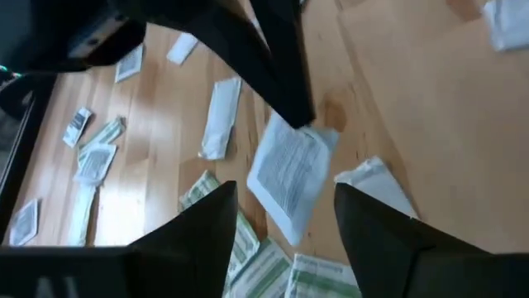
If a portrait-mode effect kept the foreground crisp and blurred the background, which of the green-striped packet located at x=320, y=278 or the thin white packet located at x=287, y=176 would end up blurrier? The green-striped packet
In a coordinate system for this image where y increases upward, would the green-striped packet located at x=320, y=278 get a higher y value than the thin white packet located at x=287, y=176? No
Of the statements the green-striped packet located at x=320, y=278 is nearer or the thin white packet located at x=287, y=176 is nearer, regarding closeness to the lens, which one is an error? The green-striped packet is nearer
